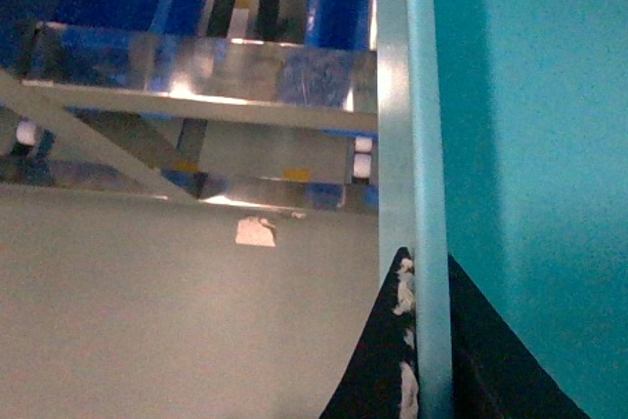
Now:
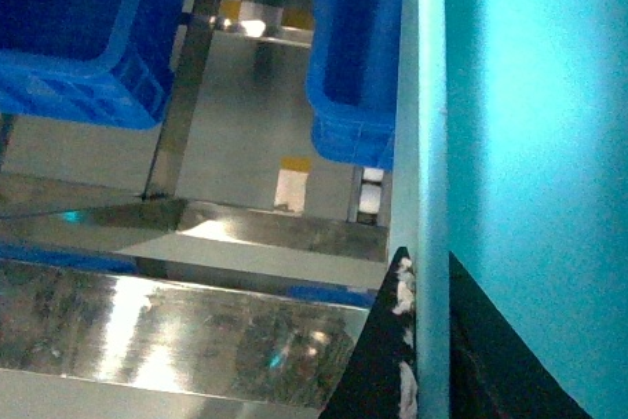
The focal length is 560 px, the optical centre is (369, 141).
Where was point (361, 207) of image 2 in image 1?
[355, 173]
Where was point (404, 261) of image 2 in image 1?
on the gripper
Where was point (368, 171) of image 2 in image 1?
[359, 143]
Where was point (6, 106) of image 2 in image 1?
hidden
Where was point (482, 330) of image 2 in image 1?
on the gripper
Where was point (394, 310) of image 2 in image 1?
on the gripper
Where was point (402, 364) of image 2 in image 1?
on the gripper
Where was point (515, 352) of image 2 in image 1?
on the gripper
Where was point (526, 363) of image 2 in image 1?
on the gripper
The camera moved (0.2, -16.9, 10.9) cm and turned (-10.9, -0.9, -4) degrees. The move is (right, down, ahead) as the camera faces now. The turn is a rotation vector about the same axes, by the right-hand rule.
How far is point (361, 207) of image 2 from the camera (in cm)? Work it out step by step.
In image 1: (355, 173)
Lens distortion: small
Corrected for the turn = (355, 173) rotated by (10.9, 0.9, 4) degrees = (365, 65)
Shift in y = 65 - 207 = -142 px
Pixels from centre = 65 - 141 = -76 px
Depth = (focal length * move down - pixels from centre * move ahead) / shift = (560 * (-16.9) - (-76) * 10.9) / (-142) = (-9464 - (-828.4)) / (-142) = -8635.6 / (-142) = 60.8 cm
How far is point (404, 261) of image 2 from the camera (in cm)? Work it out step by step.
In image 1: it moves with the camera, so can't triangulate
Depth by eye ~ 8.5 cm
